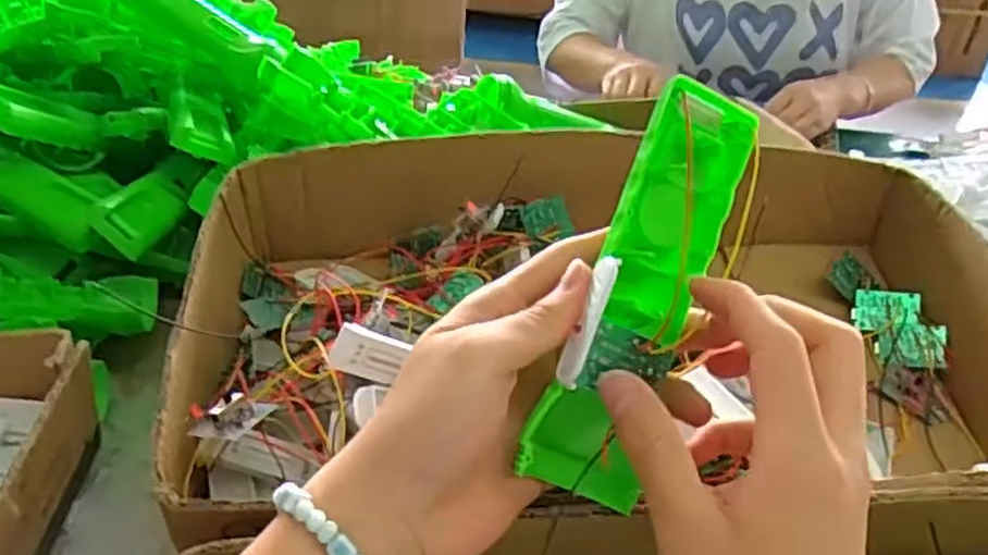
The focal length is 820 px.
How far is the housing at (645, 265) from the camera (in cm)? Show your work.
Edge pixels: (706, 85), (571, 491)
Real size ≈ 16.6 cm
Size in pixels = √((706 − 571)² + (491 − 85)²) = 428 px
Distance from the camera = focal length × real size ÷ size in pixels = 820 × 16.6 ÷ 428 = 31.8 cm
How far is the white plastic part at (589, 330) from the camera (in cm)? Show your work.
Edge pixels: (611, 256), (563, 385)
Real size ≈ 5.0 cm
Size in pixels = √((611 − 563)² + (385 − 256)²) = 138 px
Distance from the camera = focal length × real size ÷ size in pixels = 820 × 5.0 ÷ 138 = 29.7 cm
